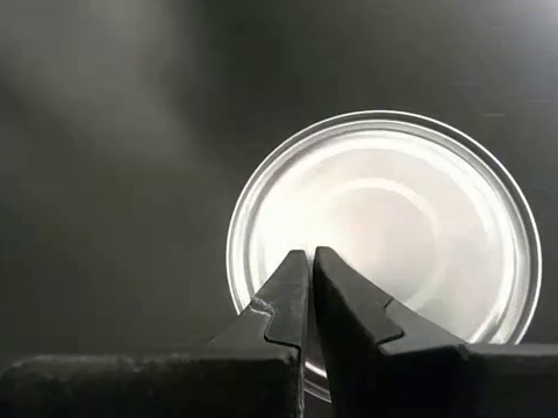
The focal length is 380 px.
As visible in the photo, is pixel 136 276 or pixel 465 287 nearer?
pixel 465 287

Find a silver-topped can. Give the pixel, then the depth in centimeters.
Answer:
[387,226], 12.2 centimeters

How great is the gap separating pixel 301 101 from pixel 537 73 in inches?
3.35

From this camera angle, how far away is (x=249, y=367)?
3.5 centimetres

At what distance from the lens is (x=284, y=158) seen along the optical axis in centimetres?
14.3

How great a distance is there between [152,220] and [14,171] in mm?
83

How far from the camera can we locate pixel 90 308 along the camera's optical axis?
5.78 inches

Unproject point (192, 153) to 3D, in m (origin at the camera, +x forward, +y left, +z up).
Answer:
(0.157, 0.036, 0.023)

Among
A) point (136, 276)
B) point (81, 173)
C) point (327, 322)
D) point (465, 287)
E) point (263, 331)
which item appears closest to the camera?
point (263, 331)

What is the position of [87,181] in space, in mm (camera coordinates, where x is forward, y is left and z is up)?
(166, 84, 12)

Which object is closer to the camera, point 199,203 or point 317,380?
point 317,380

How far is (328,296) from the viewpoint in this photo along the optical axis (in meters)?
0.084

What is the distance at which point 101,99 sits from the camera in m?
0.179

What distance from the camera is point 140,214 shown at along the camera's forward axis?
154 mm

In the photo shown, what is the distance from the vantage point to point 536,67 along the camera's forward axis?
0.132 m

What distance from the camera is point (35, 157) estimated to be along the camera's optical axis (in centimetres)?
17.8

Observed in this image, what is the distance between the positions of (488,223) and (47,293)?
0.548ft

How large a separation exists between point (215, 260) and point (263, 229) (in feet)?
0.071
